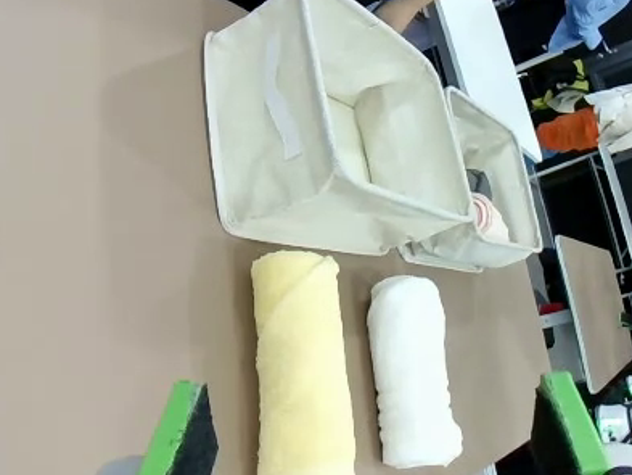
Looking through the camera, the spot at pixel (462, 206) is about 26.3in away.
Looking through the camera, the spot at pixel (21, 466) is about 12.2in away.
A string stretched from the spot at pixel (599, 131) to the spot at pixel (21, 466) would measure 123.2in.
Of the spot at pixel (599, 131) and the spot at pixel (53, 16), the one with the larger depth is the spot at pixel (599, 131).
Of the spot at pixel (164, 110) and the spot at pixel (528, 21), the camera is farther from the spot at pixel (528, 21).
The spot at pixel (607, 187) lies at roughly 154.0in from the camera.
